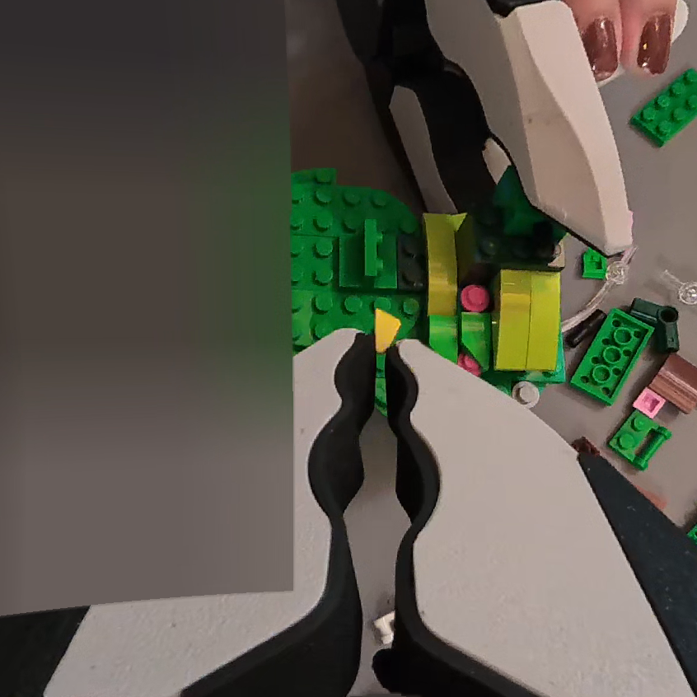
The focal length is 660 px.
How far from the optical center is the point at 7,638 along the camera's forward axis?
0.068 meters

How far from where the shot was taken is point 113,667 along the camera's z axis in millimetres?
65

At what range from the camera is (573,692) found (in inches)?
2.40

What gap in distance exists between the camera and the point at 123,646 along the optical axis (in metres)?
0.067
